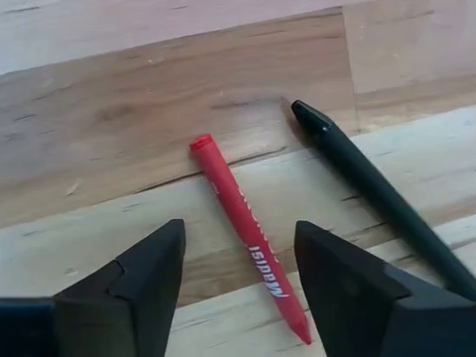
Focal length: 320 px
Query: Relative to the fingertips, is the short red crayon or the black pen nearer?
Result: short red crayon
